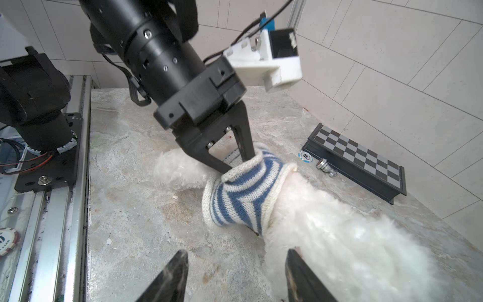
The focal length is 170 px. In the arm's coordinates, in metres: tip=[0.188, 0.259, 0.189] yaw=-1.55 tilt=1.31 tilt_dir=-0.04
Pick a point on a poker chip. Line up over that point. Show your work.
Poker chip: pixel (304, 155)
Where the gripper would land: below the picture
Gap right in the picture ≈ 0.244 m
Gap up in the picture ≈ 0.327 m
Picture right, in the arm's axes = (cos(yaw), sin(yaw)) = (cos(-1.55), sin(-1.55)) = (0.021, -1.000)
Picture up, in the arm's axes = (-sin(yaw), cos(yaw)) = (1.000, 0.021)
Move = gap right × picture right + gap up × picture up = 0.244 × (0.021, -1.000) + 0.327 × (1.000, 0.021) = (0.332, -0.237) m
Target = tip + move = (0.188, 0.259) + (0.332, -0.237) = (0.520, 0.022) m
Length of the move = √(0.332² + (-0.237)²) = 0.408 m
Lined up before moving (within 0.02 m)? 0.408 ≥ 0.02, so no
